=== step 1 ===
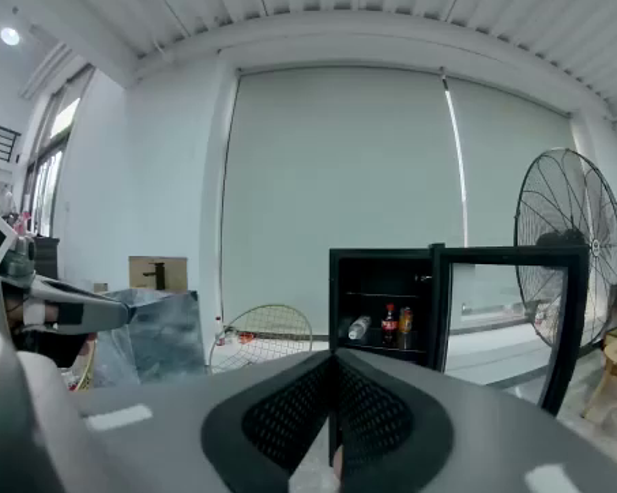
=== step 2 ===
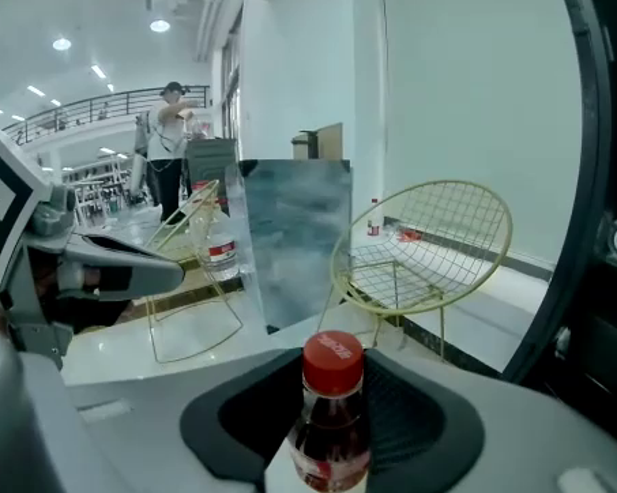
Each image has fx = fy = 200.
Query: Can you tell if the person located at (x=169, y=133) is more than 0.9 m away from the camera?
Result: yes
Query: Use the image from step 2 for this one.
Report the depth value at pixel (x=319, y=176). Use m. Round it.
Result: roughly 0.9 m
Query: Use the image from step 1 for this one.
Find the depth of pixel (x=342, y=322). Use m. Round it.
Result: roughly 0.7 m
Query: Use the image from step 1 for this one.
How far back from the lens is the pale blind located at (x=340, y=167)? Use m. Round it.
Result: roughly 1.3 m
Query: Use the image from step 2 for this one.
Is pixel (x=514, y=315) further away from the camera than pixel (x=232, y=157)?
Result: no
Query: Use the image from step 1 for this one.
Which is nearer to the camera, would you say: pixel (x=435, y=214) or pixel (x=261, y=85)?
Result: pixel (x=435, y=214)
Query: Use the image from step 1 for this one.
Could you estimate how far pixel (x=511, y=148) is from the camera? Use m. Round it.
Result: roughly 1.1 m
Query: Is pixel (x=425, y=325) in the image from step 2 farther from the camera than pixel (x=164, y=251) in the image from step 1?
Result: no
